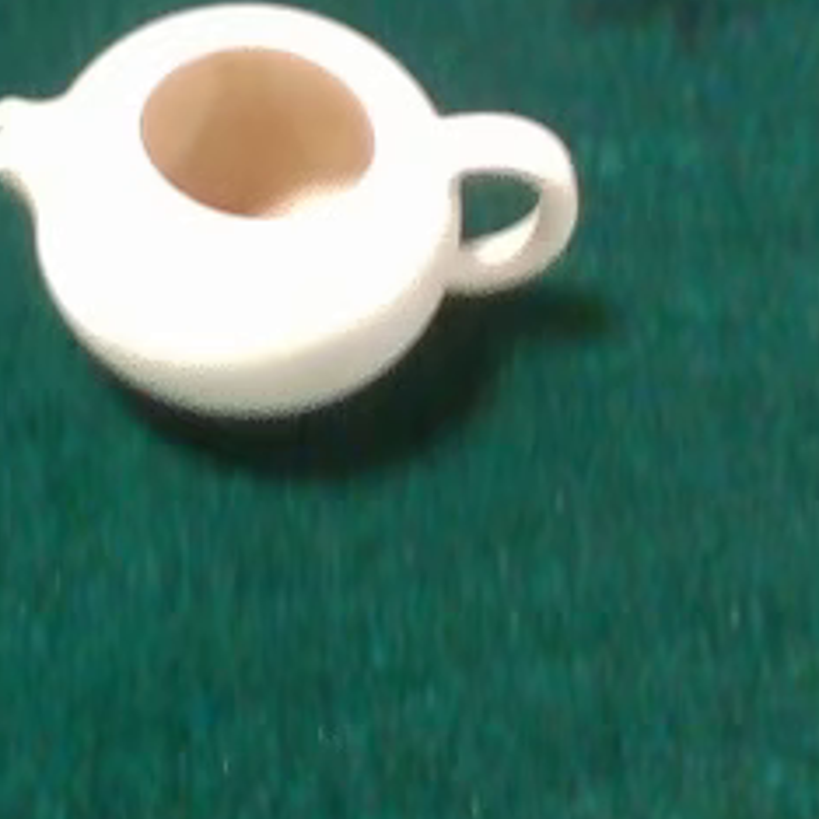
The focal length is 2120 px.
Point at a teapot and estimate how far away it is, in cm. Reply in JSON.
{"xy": [246, 215], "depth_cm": 44.2}
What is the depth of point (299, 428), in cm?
43.4
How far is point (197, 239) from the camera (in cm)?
39.9
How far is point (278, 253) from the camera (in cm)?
39.9
